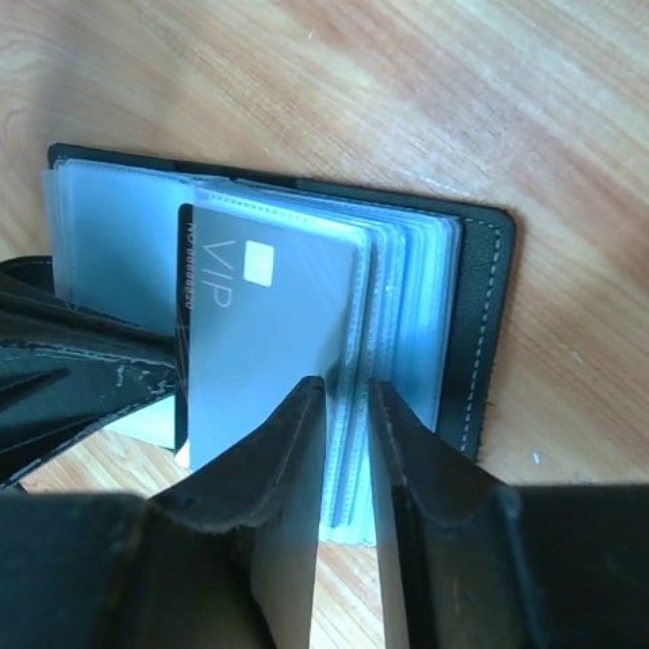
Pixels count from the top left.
how much to nudge the hand left or right for the card holder at (486, 222)
3.7 centimetres to the right
How far must I translate sideways so my jaws align with the dark grey credit card at (267, 276)?
1.6 centimetres to the left
What is the forward (approach-axis) distance from the jaw tips to the dark grey credit card at (267, 276)?
2.4 centimetres
What's the camera's distance to the card holder at (486, 222)?
13.2 centimetres
